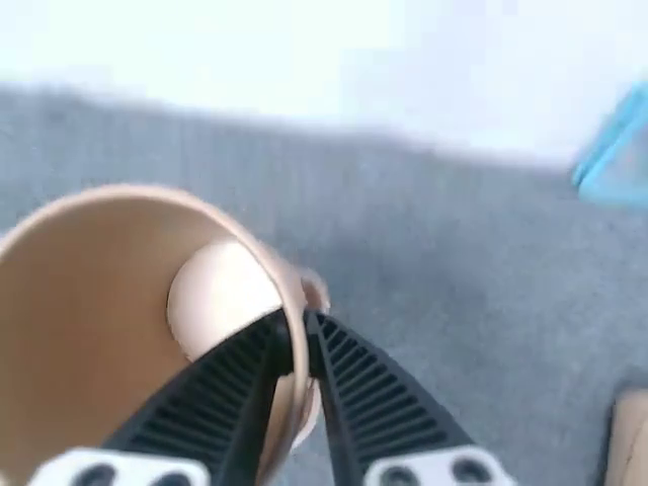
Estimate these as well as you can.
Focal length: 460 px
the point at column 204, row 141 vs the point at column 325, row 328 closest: point at column 325, row 328
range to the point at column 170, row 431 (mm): 85
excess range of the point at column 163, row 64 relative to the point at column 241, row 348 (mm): 274
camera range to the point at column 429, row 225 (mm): 386
